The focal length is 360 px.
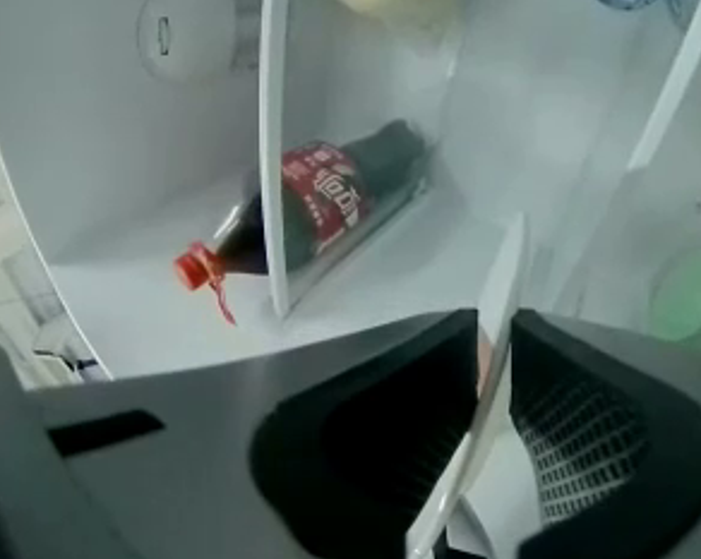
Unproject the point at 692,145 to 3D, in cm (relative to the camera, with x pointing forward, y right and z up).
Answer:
(24.8, 34.9, 11.6)

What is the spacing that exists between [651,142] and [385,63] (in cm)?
41.3

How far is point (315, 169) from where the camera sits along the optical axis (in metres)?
0.352

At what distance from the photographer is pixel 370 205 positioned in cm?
41.0

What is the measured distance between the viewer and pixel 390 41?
402 millimetres

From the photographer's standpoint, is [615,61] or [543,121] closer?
[615,61]

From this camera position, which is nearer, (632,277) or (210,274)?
(210,274)

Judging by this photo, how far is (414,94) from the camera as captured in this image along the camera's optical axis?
431 millimetres

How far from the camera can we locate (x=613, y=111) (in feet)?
0.934

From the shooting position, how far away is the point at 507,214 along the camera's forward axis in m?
0.454

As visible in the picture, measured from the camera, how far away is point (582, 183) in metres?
0.361

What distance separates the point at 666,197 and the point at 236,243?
449 millimetres

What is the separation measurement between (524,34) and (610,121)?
5.56 inches

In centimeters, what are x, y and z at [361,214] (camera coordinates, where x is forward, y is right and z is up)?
(40.3, 1.0, 6.8)

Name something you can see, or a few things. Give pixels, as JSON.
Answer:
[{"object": "plate", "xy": [500, 298]}]

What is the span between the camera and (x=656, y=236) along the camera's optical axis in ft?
1.112

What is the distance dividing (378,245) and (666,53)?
1.266ft

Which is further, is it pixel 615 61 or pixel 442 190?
pixel 442 190
